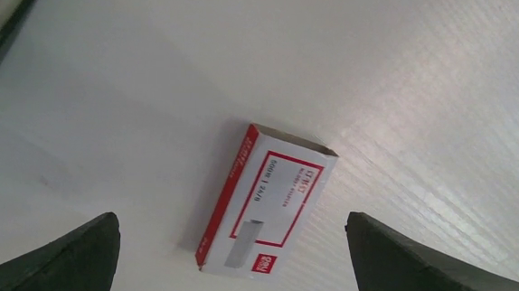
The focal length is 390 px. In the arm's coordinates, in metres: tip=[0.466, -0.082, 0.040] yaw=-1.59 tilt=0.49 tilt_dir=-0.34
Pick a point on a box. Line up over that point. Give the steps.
Box: at (284, 164)
Where the gripper would land: (227, 202)
Error right in the picture ≈ 0.024 m
Error up in the picture ≈ 0.015 m
Picture right, in the arm's axes = (cos(yaw), sin(yaw)) = (cos(-1.59), sin(-1.59)) = (-0.019, -1.000)
Picture up, in the arm's axes = (-sin(yaw), cos(yaw)) = (1.000, -0.019)
Move = error right * picture right + error up * picture up = 0.024 * (-0.019, -1.000) + 0.015 * (1.000, -0.019) = (0.015, -0.024) m
New position = tip + move = (0.466, -0.082) + (0.015, -0.024) = (0.481, -0.106) m
Length of the move = sqrt(0.015^2 + (-0.024)^2) = 0.028 m
Lined up before moving (within 0.02 m)? 0.028 >= 0.02, so no
